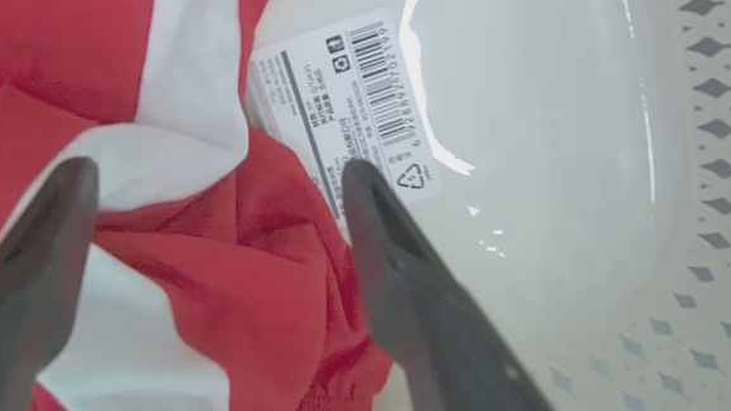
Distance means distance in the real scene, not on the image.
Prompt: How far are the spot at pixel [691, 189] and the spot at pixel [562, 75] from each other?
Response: approx. 5.3 centimeters

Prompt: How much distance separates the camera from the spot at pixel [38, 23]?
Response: approx. 12.3 centimeters

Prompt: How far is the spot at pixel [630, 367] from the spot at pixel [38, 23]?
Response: approx. 19.1 centimeters

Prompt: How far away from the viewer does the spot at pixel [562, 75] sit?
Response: approx. 22.8 centimeters

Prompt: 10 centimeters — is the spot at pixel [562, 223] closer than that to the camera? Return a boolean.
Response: false

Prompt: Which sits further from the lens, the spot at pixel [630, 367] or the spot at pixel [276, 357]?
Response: the spot at pixel [630, 367]

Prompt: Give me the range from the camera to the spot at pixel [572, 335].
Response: approx. 22.1 centimeters

